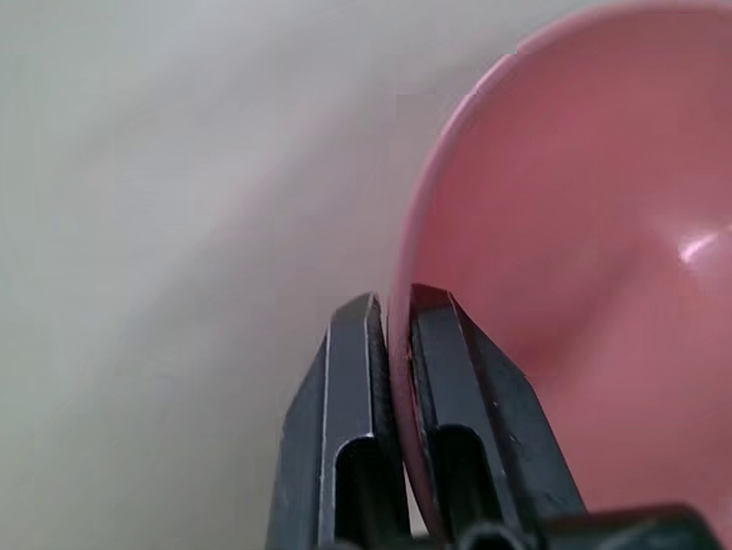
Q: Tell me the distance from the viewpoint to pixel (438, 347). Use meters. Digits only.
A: 0.072
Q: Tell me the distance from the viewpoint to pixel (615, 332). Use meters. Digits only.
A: 0.130
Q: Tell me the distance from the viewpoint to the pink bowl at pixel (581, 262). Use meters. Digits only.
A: 0.125
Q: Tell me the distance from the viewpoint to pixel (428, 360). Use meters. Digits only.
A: 0.071
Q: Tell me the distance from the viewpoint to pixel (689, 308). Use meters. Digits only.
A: 0.133
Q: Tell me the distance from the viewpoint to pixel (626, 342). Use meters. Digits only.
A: 0.130
